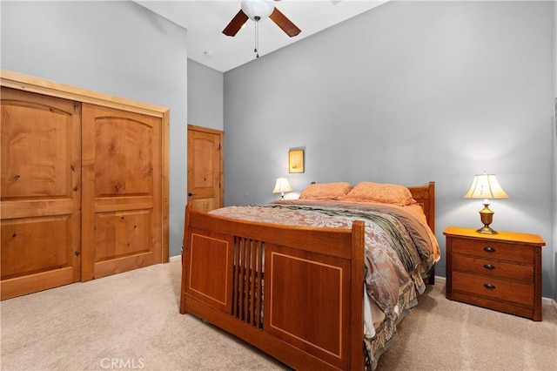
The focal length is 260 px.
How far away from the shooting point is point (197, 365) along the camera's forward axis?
154 centimetres

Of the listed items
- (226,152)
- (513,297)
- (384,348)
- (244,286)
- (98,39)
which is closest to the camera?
(384,348)

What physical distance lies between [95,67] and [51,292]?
2.40m

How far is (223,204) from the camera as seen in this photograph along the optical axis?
5.24 meters

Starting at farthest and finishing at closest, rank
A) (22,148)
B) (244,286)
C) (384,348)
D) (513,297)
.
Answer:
(22,148), (513,297), (244,286), (384,348)

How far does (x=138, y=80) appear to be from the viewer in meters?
3.30

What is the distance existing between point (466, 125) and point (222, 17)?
327 centimetres

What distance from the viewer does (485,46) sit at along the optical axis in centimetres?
263

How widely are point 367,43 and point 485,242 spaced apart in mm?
2688

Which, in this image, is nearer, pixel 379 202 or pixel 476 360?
pixel 476 360

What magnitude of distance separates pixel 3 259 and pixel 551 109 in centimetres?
513

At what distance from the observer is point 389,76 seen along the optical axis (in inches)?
128

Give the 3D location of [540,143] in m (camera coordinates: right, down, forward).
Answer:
(2.37, -0.38, 2.36)

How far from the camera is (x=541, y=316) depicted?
6.61 feet

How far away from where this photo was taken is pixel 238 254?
1.71m

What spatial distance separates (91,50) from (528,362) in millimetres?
4559

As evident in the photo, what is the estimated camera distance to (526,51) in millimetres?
2438

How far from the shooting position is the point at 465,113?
2730mm

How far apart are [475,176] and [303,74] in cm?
273

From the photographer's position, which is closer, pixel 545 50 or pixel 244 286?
pixel 244 286

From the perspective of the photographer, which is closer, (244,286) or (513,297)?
(244,286)

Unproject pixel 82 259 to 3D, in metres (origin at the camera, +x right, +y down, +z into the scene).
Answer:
(-2.14, 0.80, 2.86)

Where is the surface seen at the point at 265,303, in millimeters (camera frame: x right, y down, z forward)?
(-79, 690, 1533)
